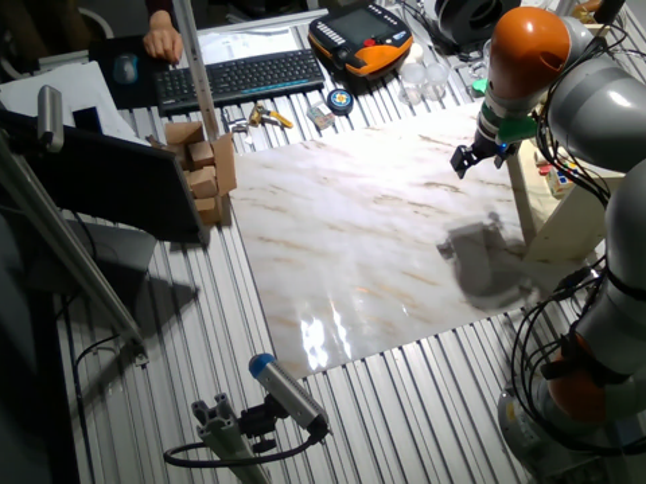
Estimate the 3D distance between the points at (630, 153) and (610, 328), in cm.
25.5
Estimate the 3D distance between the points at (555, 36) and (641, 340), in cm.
48.1
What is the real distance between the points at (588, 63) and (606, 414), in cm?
53.7
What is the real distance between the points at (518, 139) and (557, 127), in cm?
37.1
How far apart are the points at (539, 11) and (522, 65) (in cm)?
8.7
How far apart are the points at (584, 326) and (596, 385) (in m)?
0.090
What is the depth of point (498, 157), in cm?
133.5
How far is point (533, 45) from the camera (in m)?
0.948
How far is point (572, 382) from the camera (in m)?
0.953
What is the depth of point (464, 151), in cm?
123.4
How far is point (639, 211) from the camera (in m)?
0.719
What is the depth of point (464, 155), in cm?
123.8
